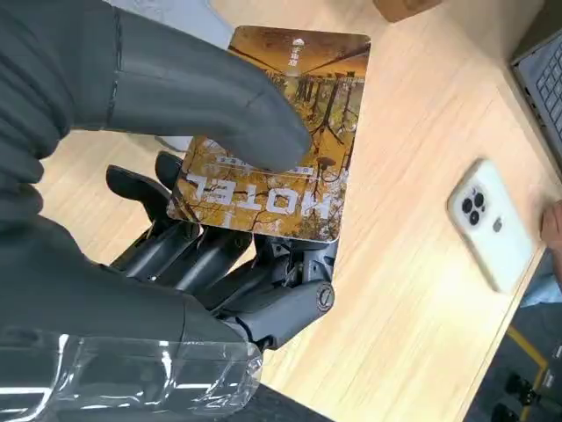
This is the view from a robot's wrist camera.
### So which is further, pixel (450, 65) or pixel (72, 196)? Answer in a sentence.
The farther one is pixel (450, 65).

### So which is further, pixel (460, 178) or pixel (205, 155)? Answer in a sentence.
The farther one is pixel (460, 178).

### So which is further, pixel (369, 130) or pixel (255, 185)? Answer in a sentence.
The farther one is pixel (369, 130).

